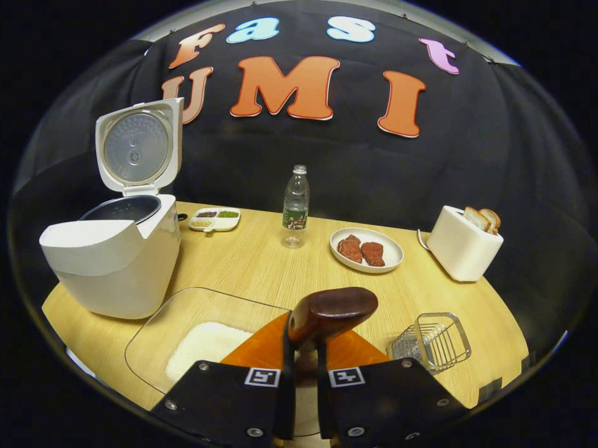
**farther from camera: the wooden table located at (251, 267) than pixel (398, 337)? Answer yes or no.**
yes

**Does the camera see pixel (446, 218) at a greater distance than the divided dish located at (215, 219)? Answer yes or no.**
no

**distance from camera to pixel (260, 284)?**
14.1 inches

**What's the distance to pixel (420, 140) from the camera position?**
21.6 inches

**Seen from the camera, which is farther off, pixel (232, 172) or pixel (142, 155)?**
pixel (232, 172)

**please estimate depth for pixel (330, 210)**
28.3 inches

